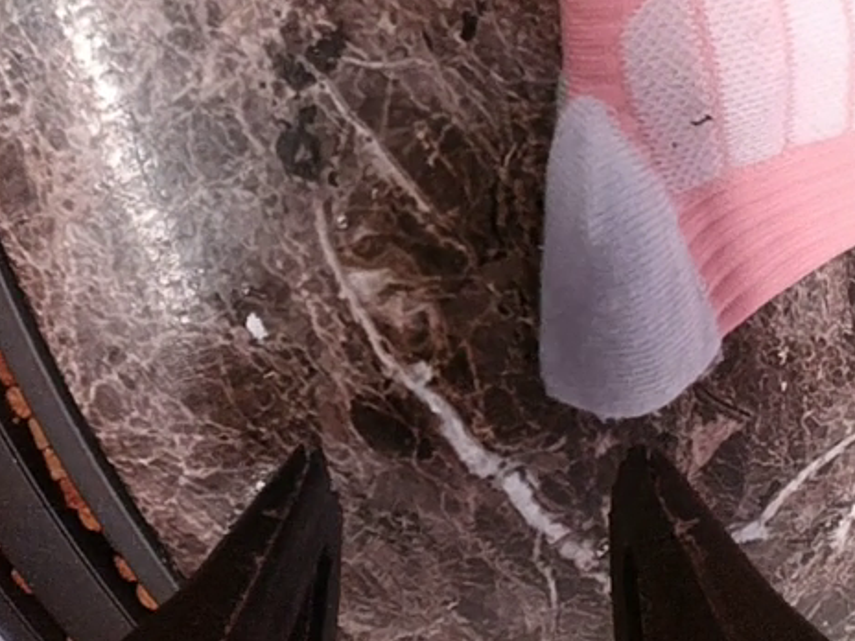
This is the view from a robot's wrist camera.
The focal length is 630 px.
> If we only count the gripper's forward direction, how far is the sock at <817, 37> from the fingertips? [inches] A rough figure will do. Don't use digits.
Two inches.
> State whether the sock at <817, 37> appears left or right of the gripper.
Right.
